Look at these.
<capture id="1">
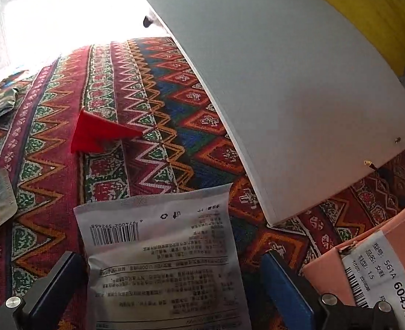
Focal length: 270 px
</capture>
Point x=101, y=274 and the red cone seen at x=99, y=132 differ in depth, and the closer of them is point x=101, y=274.
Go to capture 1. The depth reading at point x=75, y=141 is 169 mm.
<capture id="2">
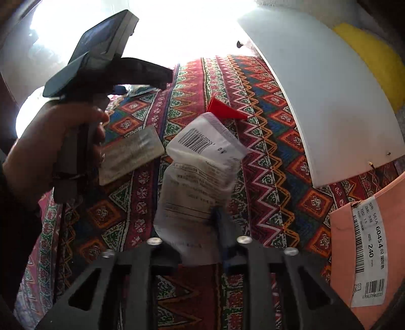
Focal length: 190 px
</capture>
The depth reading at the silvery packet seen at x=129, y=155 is 192 mm.
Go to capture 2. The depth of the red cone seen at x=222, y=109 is 205 mm.
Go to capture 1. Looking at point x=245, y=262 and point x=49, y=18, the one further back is point x=49, y=18.
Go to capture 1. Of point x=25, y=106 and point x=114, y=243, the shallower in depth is point x=114, y=243.
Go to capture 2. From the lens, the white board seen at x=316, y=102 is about 168 mm away.
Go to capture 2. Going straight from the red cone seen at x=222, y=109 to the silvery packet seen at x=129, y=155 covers 134 mm.
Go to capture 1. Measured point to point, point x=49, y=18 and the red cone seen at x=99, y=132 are 396 mm apart.
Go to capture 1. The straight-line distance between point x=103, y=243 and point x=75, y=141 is 96 mm.
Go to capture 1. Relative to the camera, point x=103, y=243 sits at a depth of 113 mm.
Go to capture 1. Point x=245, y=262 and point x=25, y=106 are 277 mm apart.
